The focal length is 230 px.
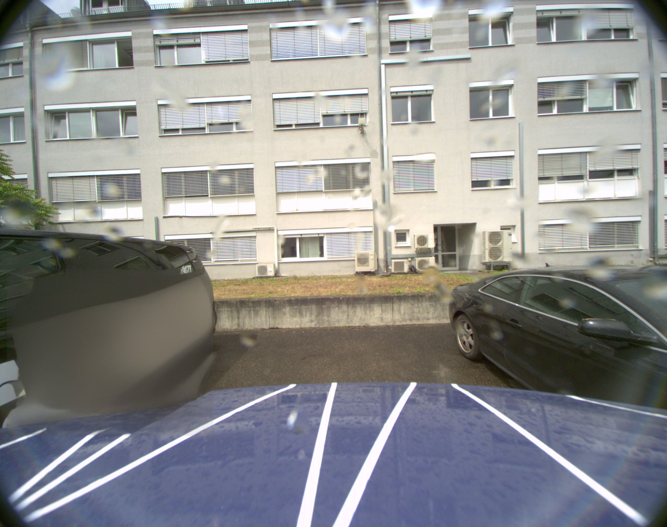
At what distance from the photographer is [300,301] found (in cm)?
548

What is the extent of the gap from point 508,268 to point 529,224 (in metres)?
2.35

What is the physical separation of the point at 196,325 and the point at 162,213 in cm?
953

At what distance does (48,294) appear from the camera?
6.32 feet

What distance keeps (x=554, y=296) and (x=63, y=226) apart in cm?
1698

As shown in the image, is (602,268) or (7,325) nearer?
(7,325)

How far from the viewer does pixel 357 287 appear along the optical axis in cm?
764

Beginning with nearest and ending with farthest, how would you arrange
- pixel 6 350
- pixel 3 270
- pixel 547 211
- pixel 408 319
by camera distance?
pixel 6 350
pixel 3 270
pixel 408 319
pixel 547 211

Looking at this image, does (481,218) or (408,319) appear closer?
(408,319)

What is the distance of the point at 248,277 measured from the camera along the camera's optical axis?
10606 mm

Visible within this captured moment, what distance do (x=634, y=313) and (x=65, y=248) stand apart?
14.6 metres

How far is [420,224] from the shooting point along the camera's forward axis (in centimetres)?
1034

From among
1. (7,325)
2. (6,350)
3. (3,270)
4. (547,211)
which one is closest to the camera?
(6,350)

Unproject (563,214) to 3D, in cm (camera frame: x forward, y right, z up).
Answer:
(1013, 988, 220)

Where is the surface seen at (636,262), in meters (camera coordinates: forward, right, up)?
(10.12, 13.04, 0.17)

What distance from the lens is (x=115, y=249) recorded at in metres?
11.5

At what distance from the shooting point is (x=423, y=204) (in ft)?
33.7

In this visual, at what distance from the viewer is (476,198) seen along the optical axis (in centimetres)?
1023

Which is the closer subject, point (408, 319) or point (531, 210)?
point (408, 319)

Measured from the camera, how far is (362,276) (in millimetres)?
10405

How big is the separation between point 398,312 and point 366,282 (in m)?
4.19

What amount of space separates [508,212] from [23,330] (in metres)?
13.3

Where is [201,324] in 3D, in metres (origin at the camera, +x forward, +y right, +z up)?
(3.79, -2.16, -0.94)
